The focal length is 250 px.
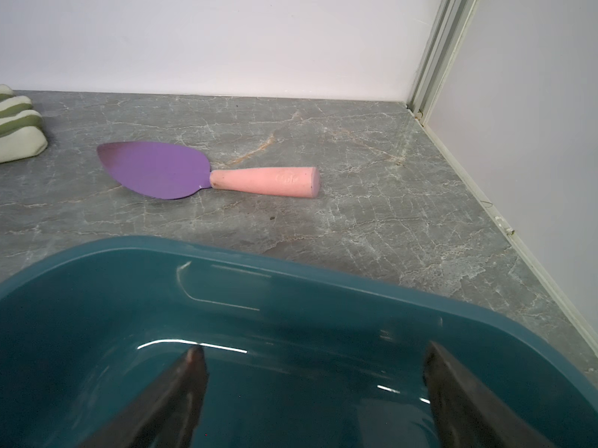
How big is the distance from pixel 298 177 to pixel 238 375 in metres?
0.14

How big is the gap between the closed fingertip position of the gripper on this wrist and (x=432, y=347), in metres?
0.04

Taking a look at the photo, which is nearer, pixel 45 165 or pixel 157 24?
pixel 45 165

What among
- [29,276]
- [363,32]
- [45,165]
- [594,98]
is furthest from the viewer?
[363,32]

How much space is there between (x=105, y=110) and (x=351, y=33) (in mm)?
345

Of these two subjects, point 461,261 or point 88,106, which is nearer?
point 461,261

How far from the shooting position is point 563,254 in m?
0.22

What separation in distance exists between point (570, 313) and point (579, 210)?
9.2cm

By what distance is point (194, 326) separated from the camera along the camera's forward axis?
161 millimetres

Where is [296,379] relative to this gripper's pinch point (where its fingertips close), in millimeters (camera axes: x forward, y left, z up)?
(53, 8, -36)

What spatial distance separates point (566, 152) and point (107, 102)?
0.53 m

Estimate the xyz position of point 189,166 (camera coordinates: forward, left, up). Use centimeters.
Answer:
(25.4, 10.7, 5.3)

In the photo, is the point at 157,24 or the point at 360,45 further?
the point at 360,45

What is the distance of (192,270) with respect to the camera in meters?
0.13

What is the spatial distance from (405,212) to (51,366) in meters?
0.27

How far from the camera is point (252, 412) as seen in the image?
5.40 inches

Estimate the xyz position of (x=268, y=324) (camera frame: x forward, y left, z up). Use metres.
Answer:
(0.148, 0.017, -0.054)

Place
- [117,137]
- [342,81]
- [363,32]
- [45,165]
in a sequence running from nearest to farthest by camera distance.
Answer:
[45,165] < [117,137] < [363,32] < [342,81]

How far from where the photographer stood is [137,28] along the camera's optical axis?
33.2cm

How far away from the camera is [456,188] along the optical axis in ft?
0.91

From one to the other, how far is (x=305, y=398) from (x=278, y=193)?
0.15 m

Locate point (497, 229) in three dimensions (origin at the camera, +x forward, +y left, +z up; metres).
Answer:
(0.242, -0.201, -0.005)

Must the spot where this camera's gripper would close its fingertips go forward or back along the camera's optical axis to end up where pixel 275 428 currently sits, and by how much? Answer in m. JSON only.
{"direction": "forward", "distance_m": 0.039}

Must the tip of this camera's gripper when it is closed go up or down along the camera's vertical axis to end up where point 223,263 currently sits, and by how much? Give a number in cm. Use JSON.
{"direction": "up", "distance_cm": 3.0}

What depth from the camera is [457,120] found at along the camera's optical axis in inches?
13.76

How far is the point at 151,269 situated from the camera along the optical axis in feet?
0.45

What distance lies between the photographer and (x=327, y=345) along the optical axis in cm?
15.0
